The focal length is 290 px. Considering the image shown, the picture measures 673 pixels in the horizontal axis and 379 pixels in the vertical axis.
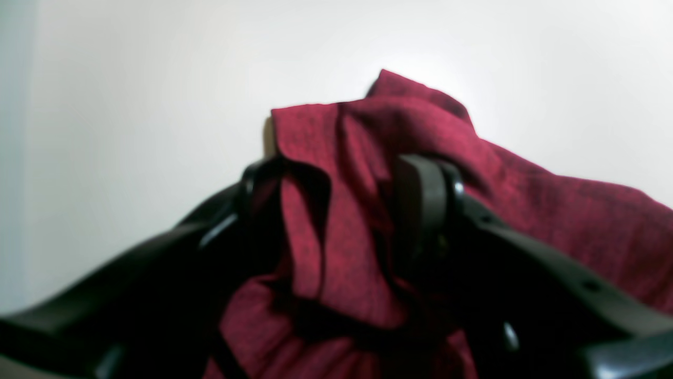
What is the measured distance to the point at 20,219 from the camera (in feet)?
0.35

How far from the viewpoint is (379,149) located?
0.12 m

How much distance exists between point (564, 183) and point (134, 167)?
18.5cm

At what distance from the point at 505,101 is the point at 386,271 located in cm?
11.6

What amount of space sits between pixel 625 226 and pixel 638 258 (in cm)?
1.5

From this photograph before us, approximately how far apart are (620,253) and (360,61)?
148mm

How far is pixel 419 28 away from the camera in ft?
0.52

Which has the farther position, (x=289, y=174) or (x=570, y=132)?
(x=570, y=132)

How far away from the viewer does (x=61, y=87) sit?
0.400ft

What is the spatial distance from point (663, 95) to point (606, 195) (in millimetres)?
109

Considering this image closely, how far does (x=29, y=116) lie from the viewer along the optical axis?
11.7 centimetres

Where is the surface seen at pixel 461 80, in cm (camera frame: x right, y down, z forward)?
(6.4, -6.0, 15.2)

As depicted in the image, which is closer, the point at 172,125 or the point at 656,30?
the point at 172,125

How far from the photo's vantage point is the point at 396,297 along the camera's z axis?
0.10 meters

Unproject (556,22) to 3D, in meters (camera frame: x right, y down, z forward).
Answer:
(0.132, -0.105, 0.173)

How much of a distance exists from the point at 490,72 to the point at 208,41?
5.81 inches

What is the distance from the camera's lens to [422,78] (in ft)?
0.49

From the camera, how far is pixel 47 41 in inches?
4.98

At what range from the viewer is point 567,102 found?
0.16 metres

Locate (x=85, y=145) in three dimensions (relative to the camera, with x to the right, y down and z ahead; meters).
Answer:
(-0.107, -0.020, 0.117)

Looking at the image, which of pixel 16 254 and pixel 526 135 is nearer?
pixel 16 254
